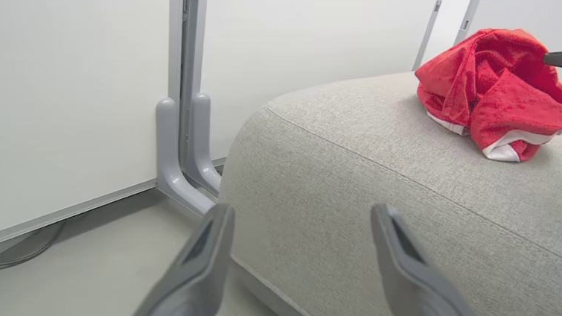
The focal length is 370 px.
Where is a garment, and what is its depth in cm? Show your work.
Position in the image: (494, 94)
Edge pixels: (462, 41), (533, 155)
Size in the image = √((533 − 462)² + (155 − 41)²) = 134 px
Physical size ≈ 14.1 cm
Depth = focal length × physical size ÷ size in the image = 370 × 14.1 ÷ 134 = 38.9 cm
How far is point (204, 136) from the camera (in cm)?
76.6
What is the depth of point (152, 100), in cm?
64.1
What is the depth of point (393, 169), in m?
0.366
